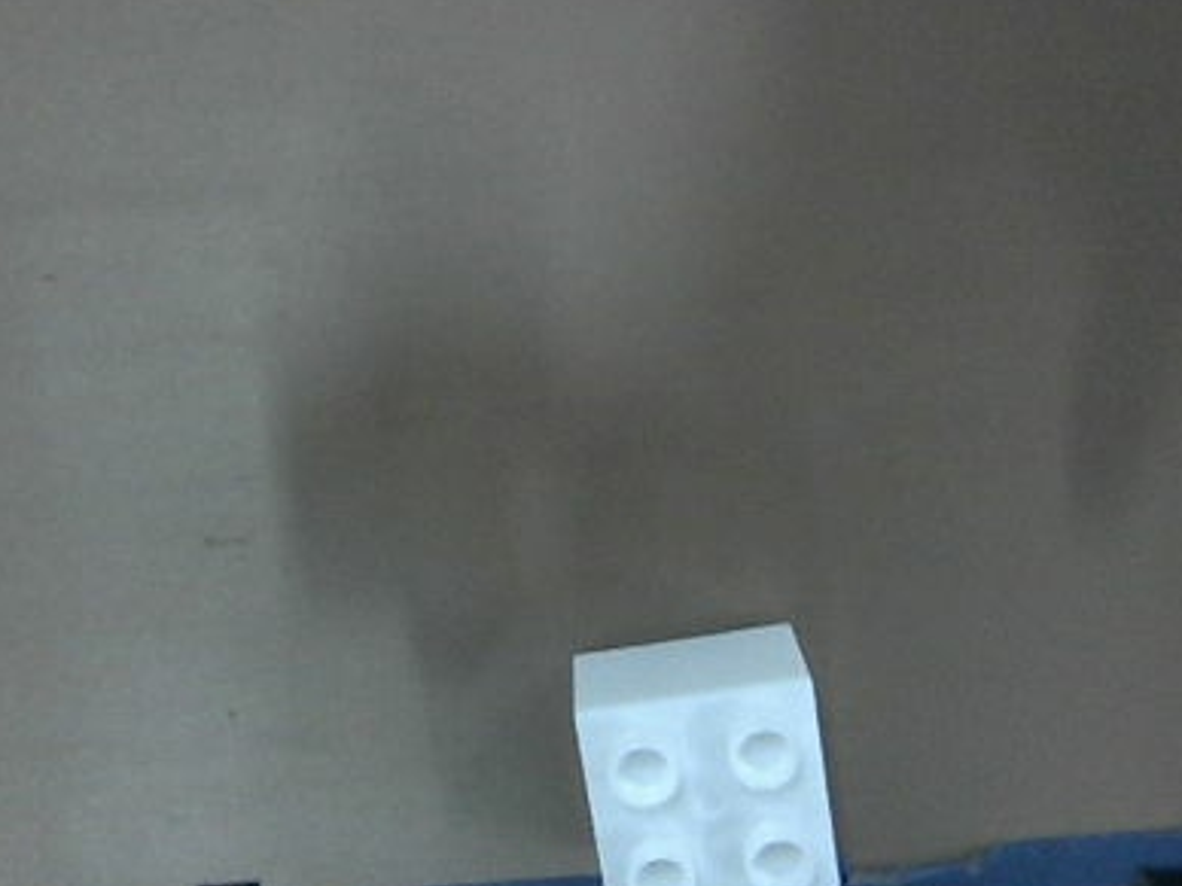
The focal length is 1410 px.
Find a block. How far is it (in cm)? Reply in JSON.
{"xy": [696, 729], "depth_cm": 18.7}
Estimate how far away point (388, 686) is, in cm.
20.5
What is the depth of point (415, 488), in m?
0.198
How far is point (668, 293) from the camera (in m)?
0.192
